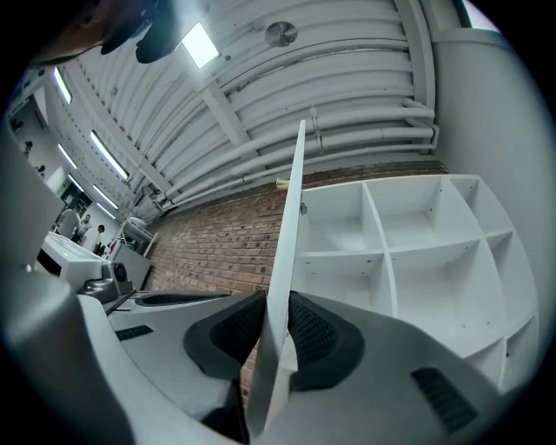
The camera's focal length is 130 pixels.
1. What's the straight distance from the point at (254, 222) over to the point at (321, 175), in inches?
They're about 28.5 in apart.
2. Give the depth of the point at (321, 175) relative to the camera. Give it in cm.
Depth: 111.7 cm.
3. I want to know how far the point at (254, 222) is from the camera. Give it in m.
The depth is 1.075 m.
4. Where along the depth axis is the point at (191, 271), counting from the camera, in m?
I'd say 1.027 m.
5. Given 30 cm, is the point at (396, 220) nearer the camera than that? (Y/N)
N
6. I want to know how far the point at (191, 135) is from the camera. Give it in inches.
51.3 in.
